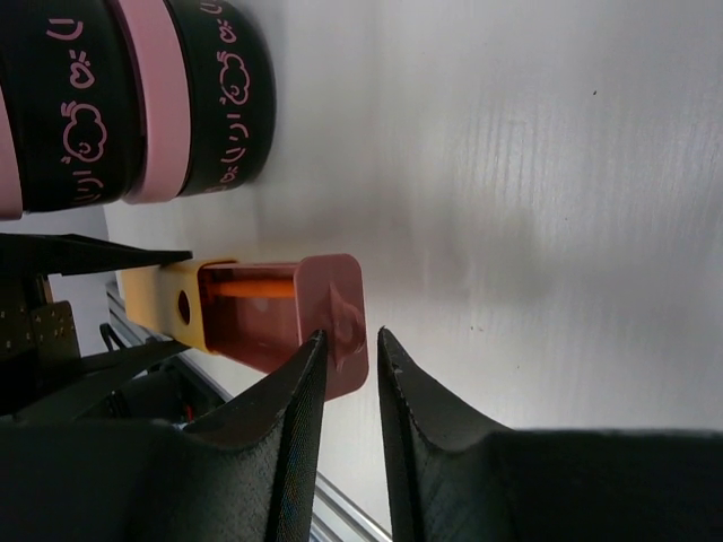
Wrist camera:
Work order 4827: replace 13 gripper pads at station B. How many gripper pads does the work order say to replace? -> The work order says to replace 13 gripper pads.
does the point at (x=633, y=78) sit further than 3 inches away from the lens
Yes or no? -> Yes.
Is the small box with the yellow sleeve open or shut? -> Partly open
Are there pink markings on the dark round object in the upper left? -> Yes, the dark round object has pink drawings and characters on it.
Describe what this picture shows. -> Black gripper fingers are near a small reddish-pink and yellow box that is pulled partly open on a pale tabletop, with a black and pink round object in the upper left.
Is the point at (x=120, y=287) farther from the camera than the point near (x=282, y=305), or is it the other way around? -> The point at (x=120, y=287).
